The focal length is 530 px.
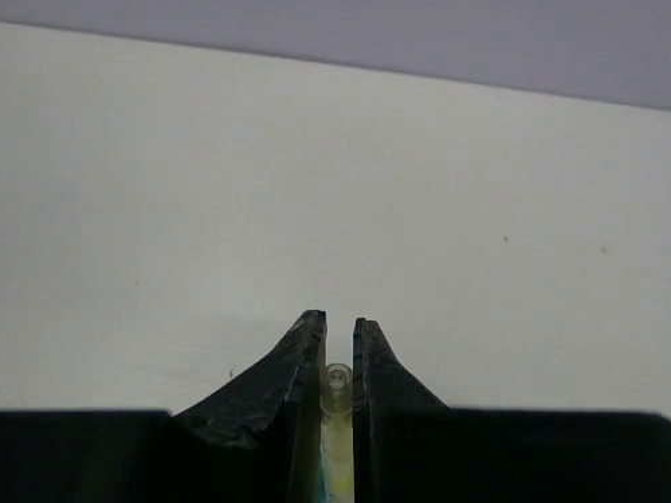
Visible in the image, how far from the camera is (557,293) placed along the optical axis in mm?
387

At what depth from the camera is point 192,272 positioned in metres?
0.37

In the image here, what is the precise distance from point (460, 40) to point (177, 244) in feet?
0.89

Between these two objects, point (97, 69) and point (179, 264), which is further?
point (97, 69)

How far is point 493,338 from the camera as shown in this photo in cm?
36.9

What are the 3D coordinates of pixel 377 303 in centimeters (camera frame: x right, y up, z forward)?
(3.0, -3.7, 37.2)

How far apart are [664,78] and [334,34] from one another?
0.28m

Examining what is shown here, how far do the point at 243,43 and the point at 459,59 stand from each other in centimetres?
17.8

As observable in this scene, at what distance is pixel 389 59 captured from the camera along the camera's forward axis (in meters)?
0.44

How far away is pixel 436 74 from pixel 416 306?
210 mm

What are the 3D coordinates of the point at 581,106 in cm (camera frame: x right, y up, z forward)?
(21.9, 12.9, 46.1)

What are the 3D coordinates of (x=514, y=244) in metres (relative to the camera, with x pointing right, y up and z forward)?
(0.138, 0.005, 0.400)

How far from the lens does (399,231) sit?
15.58 inches

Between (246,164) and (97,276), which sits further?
(246,164)

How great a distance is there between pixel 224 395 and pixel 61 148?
1.220ft

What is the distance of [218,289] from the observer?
36.6 centimetres

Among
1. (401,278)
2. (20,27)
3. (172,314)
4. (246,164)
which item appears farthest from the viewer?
(20,27)

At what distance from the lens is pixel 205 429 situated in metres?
0.07

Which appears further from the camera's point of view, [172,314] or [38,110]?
[38,110]

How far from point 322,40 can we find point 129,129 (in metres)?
0.17

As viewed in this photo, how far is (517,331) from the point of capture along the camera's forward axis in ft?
1.22

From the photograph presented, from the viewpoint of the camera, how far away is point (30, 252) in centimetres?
36.5

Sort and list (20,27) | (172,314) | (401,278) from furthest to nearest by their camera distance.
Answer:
(20,27)
(401,278)
(172,314)
